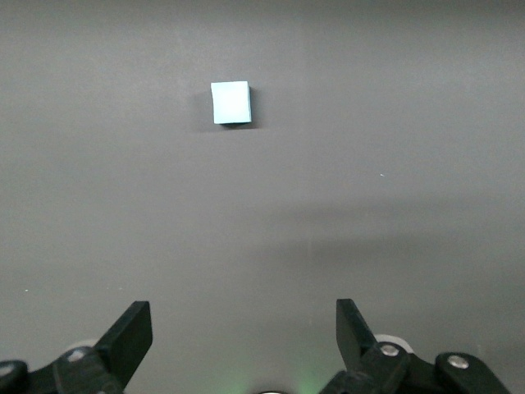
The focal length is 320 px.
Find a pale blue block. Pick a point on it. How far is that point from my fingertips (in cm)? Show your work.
Where the fingertips would meet: at (245, 320), depth ≈ 16.4 cm
Pale blue block: at (230, 96), depth ≈ 49.7 cm
Forward = object depth - fingertip depth = 49.7 - 16.4 = 33.3 cm
Right of the fingertips ≈ -4.3 cm
Down from the fingertips ≈ -22.5 cm
Distance = sqrt(forward^2 + right^2 + down^2) = sqrt(33.3^2 + (-4.3)^2 + (-22.5)^2) = 40.4 cm
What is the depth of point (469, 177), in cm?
58.5
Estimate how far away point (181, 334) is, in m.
0.649
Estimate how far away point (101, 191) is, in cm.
58.3
